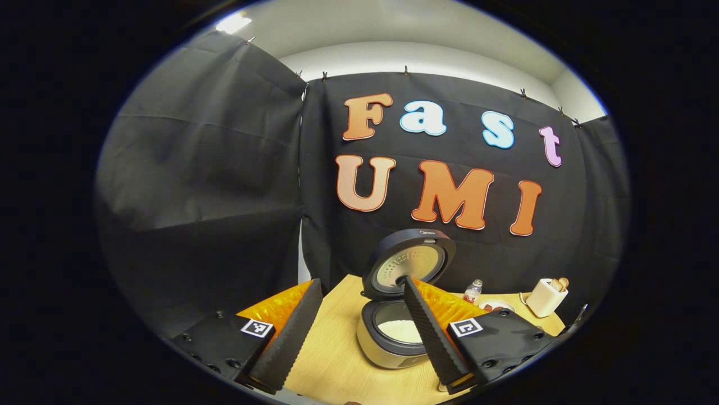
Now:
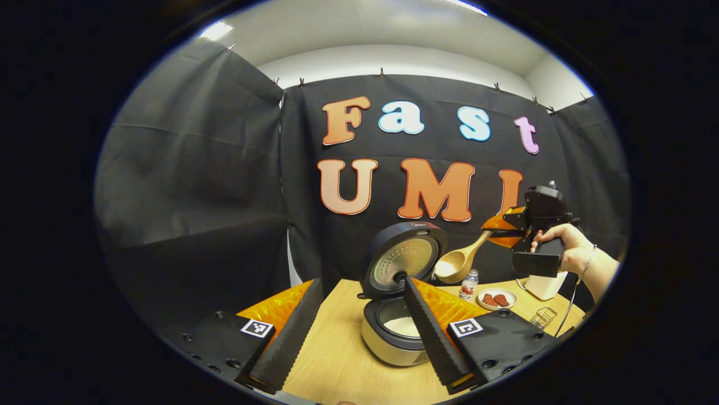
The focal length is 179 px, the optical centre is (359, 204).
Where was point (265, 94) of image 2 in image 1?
[288, 86]
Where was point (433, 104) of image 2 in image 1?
[457, 106]
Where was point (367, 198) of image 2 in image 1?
[382, 197]
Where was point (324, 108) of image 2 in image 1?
[347, 103]
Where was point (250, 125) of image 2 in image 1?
[270, 116]
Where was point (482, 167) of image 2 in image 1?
[501, 176]
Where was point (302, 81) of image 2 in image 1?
[325, 74]
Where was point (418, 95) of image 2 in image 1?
[442, 96]
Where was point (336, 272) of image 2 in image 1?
[343, 266]
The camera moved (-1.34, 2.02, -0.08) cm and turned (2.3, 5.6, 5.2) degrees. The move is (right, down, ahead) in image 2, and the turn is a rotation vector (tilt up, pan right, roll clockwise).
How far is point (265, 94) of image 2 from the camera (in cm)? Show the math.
Match in image 1: (288, 86)
Lens distortion: too large to triangulate
Depth ≈ 75.2 cm
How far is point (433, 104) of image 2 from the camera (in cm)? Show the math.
Match in image 1: (457, 106)
Lens distortion: too large to triangulate
Depth ≈ 75.4 cm
